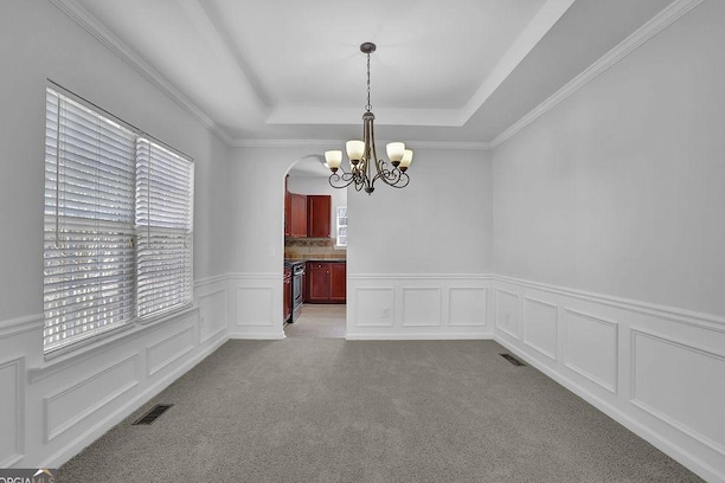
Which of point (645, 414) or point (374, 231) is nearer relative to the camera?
point (645, 414)

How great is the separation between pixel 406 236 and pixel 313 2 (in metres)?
3.05

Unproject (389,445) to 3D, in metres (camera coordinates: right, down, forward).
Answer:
(0.17, 1.28, 2.23)

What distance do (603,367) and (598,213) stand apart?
3.89ft

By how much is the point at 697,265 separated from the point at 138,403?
3.84m

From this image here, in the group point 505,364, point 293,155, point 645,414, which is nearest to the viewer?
point 645,414

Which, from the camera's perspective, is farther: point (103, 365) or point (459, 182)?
point (459, 182)

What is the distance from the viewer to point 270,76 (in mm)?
3362

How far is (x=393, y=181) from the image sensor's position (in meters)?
4.71

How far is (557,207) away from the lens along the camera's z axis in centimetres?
336

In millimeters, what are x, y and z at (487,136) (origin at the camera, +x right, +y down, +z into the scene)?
(1609, -1351, 4575)

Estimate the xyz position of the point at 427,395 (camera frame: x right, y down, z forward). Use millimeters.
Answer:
(543, 1300, 2991)

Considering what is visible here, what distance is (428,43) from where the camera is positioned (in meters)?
2.80

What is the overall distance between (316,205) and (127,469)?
6.43 m

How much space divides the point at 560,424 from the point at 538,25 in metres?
2.77

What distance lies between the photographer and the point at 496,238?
15.5 feet

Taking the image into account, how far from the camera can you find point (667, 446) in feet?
7.10

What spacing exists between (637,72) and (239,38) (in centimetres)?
285

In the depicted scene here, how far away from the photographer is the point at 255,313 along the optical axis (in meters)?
4.78

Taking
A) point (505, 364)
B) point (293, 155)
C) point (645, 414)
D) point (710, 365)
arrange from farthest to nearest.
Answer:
point (293, 155) → point (505, 364) → point (645, 414) → point (710, 365)

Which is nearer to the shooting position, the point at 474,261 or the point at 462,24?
the point at 462,24

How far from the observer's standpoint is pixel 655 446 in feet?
7.35

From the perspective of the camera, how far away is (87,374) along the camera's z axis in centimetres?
223
